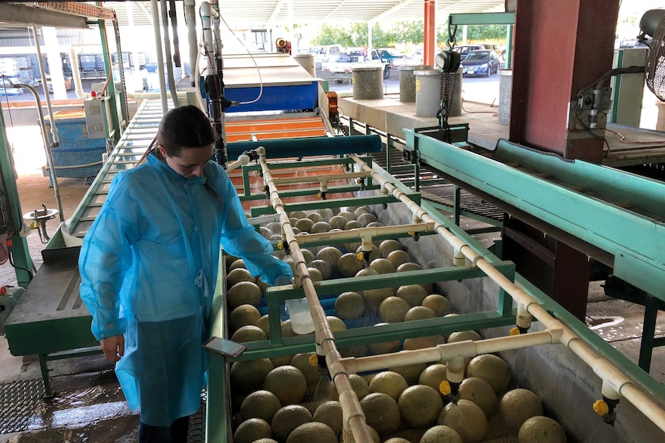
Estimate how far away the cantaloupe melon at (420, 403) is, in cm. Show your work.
Endpoints: (398, 405), (443, 405)
Physical span ≈ 21.9 cm
Apparent span = 443 - 398 = 45 px
Focal length ≈ 510 px
Distance = focal length · physical span / apparent span = 510 · 21.9 / 45 = 248.2 cm
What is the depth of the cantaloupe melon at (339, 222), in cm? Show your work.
Endpoints: (327, 222), (347, 222)
Physical span ≈ 18.7 cm
Apparent span = 347 - 327 = 20 px
Distance = focal length · physical span / apparent span = 510 · 18.7 / 20 = 476.9 cm
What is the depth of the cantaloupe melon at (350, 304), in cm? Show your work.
Endpoints: (334, 305), (365, 305)
Physical span ≈ 21.2 cm
Apparent span = 365 - 334 = 31 px
Distance = focal length · physical span / apparent span = 510 · 21.2 / 31 = 348.8 cm
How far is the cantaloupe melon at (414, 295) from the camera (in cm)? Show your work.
Endpoints: (395, 294), (428, 294)
Physical span ≈ 23.3 cm
Apparent span = 428 - 395 = 33 px
Distance = focal length · physical span / apparent span = 510 · 23.3 / 33 = 360.1 cm
